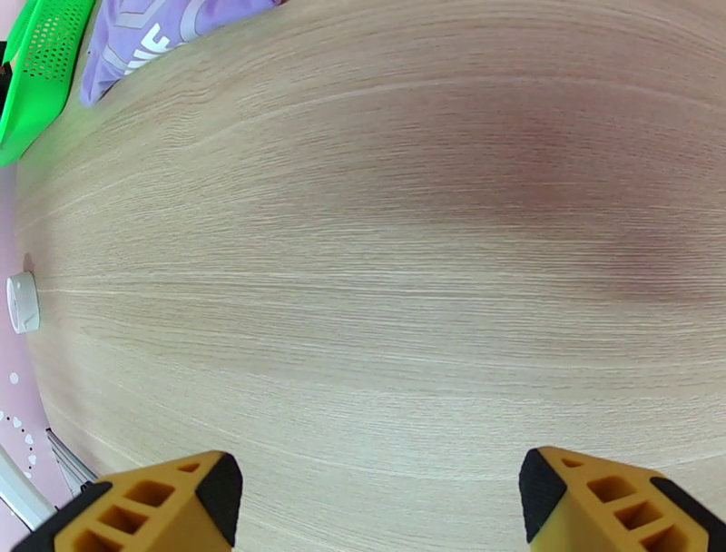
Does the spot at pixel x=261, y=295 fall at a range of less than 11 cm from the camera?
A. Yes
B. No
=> B
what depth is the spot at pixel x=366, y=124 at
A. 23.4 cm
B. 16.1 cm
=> B
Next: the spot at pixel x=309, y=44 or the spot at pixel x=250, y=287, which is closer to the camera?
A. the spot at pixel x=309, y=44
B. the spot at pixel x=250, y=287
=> A
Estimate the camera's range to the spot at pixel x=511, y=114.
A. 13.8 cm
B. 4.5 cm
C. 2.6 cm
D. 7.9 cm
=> A
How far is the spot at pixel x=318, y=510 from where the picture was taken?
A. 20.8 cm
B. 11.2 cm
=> A
